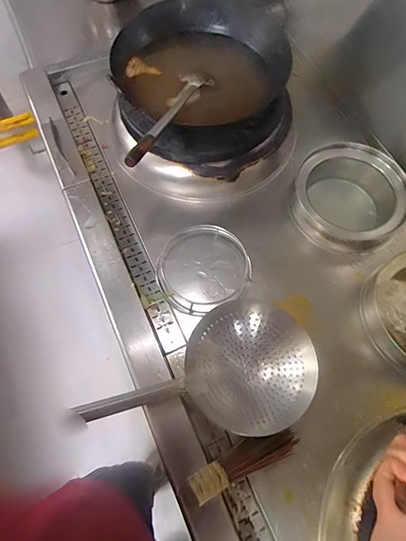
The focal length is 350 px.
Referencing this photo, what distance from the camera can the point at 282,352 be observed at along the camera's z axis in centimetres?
79.0

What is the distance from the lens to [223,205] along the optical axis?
1.006 meters

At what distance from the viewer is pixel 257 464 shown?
2.352 feet

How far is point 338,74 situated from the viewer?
1239 mm

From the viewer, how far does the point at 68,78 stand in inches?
46.29

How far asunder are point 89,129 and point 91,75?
298 millimetres

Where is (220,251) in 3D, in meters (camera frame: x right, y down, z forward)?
(0.047, -0.049, 0.924)

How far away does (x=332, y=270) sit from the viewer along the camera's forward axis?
975 mm

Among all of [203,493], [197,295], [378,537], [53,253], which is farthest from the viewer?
[53,253]

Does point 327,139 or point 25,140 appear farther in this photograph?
point 25,140

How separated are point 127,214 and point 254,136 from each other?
40.5 cm

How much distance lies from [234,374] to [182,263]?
1.011 feet

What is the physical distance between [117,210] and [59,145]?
0.260 metres

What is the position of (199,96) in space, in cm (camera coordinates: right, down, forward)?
(-1.0, -44.8, 90.8)

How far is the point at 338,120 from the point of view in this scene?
4.007ft

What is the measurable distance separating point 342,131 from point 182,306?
83.8 centimetres

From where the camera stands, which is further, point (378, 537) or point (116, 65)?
point (116, 65)

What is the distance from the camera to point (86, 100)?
1223 mm

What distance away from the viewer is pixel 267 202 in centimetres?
99.9

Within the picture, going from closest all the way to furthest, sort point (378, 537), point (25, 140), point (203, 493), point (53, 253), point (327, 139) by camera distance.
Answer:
1. point (378, 537)
2. point (203, 493)
3. point (327, 139)
4. point (25, 140)
5. point (53, 253)

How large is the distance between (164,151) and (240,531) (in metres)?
0.855

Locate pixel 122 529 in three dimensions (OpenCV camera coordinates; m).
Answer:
(-0.102, 0.328, 0.446)

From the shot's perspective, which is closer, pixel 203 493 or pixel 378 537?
pixel 378 537
